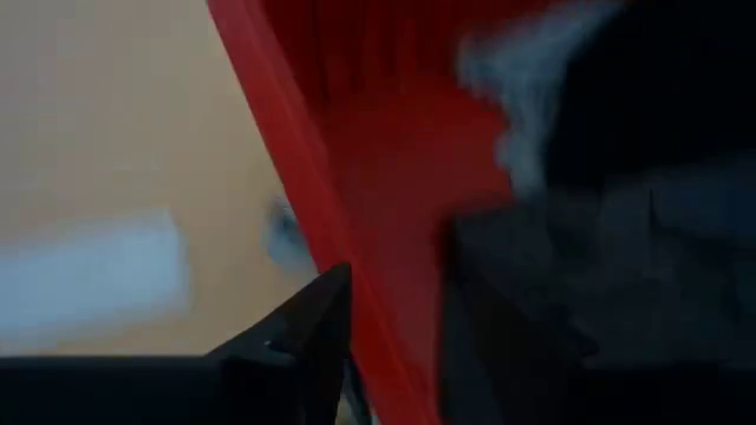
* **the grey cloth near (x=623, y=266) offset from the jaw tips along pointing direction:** 17.7 cm
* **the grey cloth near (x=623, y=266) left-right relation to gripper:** Right
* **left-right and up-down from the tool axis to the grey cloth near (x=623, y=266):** Right: 18.4 cm / down: 8.7 cm
